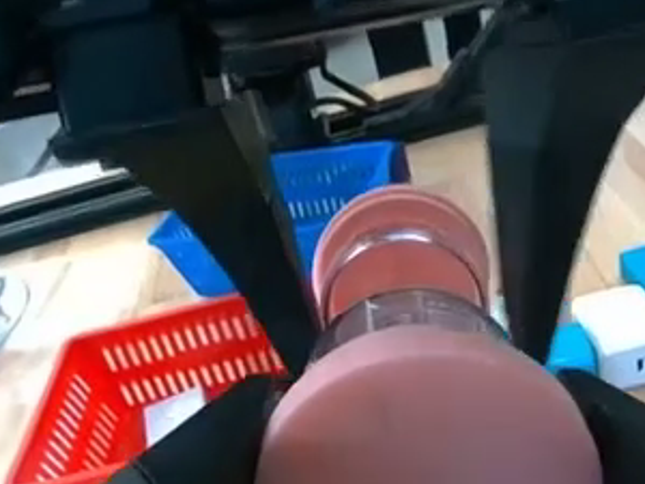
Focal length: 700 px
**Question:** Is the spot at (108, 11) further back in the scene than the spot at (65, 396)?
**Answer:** No.

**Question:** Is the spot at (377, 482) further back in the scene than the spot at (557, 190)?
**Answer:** No.

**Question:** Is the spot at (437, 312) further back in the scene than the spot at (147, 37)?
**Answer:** No.

